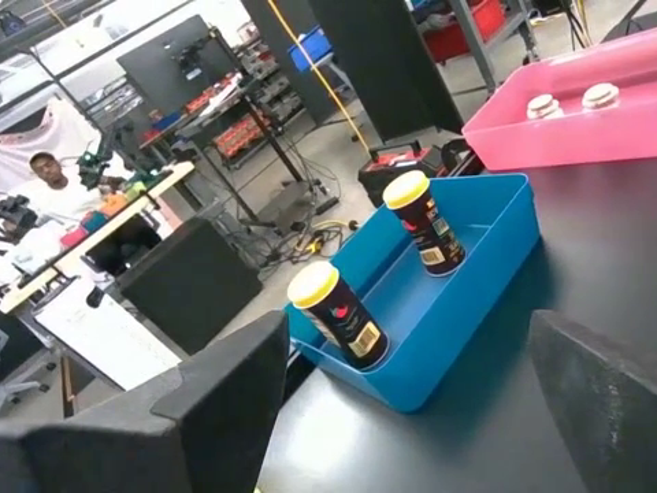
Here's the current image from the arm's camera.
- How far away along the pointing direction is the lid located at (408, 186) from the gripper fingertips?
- roughly 34.3 cm
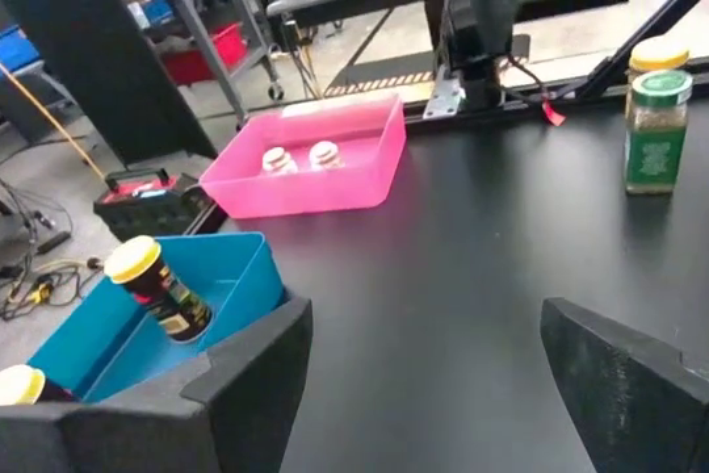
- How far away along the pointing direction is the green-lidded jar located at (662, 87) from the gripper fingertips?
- roughly 28.7 cm
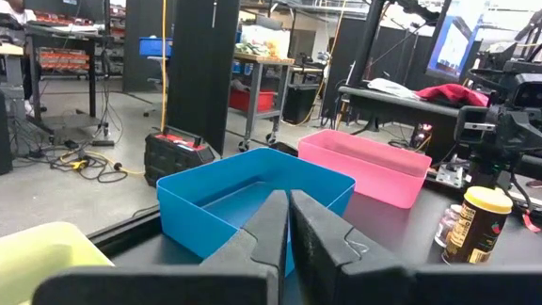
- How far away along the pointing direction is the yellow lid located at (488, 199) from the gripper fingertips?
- roughly 23.8 cm
